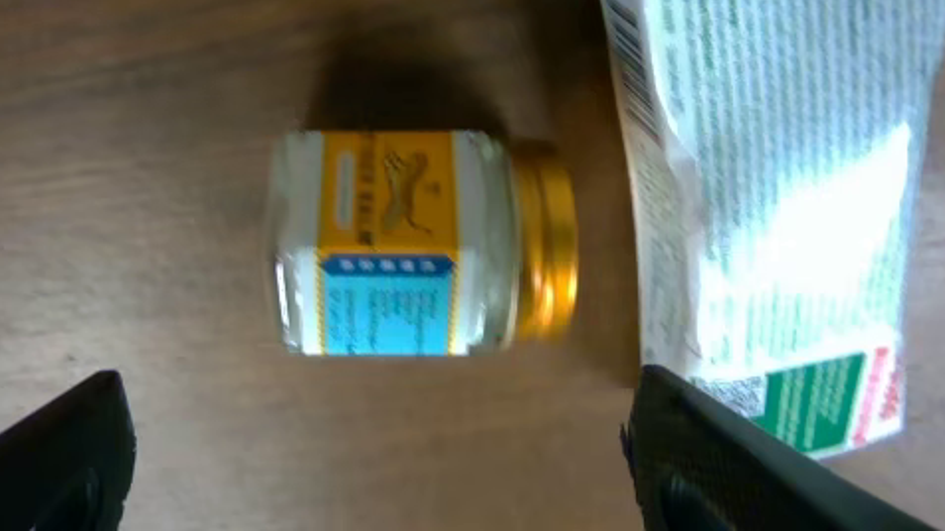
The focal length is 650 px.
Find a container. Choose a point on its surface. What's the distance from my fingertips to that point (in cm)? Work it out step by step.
Where the fingertips would meet: pixel (381, 404), depth: about 9.5 cm
Container: pixel (420, 224), depth: about 10.4 cm
Ahead = object depth - fingertip depth = 10.4 - 9.5 = 0.9 cm
Right of the fingertips: about 0.6 cm
Down from the fingertips: about -2.6 cm
Straight-line distance = sqrt(ahead^2 + right^2 + down^2) = sqrt(0.9^2 + 0.6^2 + (-2.6)^2) = 2.8 cm
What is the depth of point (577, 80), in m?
0.130
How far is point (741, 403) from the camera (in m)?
0.131
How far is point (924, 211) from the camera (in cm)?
14.8
